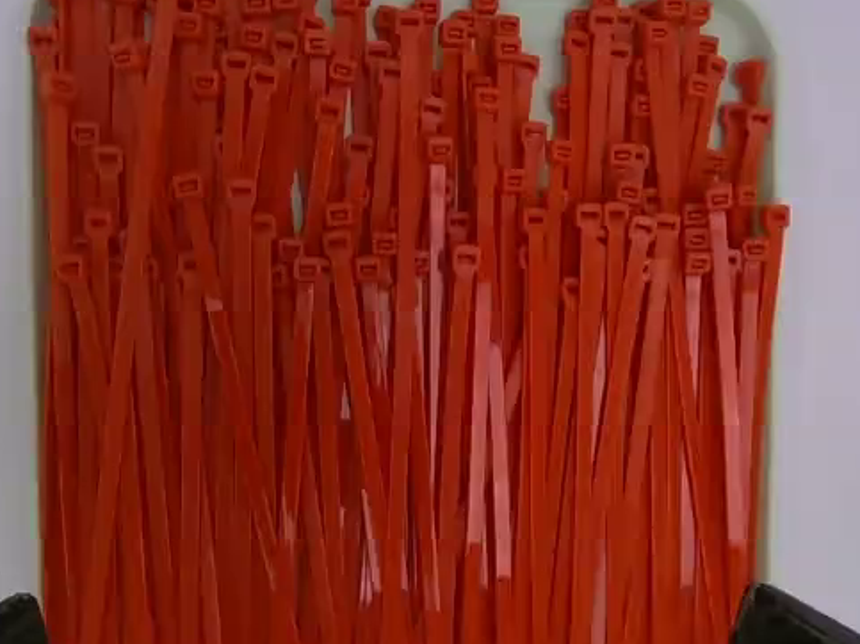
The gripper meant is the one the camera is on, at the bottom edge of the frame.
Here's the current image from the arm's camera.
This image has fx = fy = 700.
The straight-line distance between the gripper tips and the tray at column 759, row 47 is 10.5 in.
